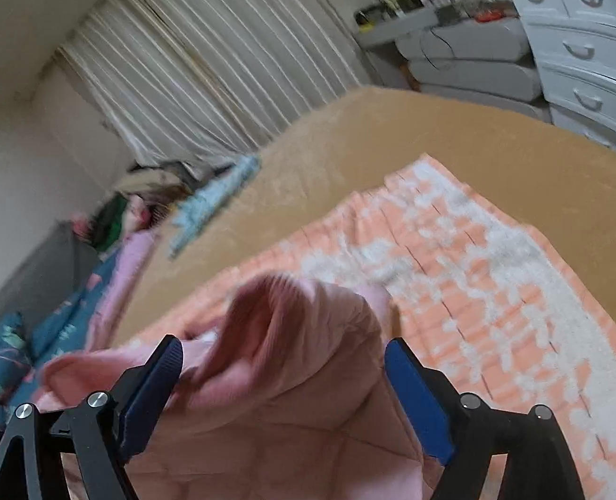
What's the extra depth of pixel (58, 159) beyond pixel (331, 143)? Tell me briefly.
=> By about 1.13 meters.
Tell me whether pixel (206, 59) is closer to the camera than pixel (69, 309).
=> nope
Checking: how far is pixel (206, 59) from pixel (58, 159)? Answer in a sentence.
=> My estimate is 1.81 meters.
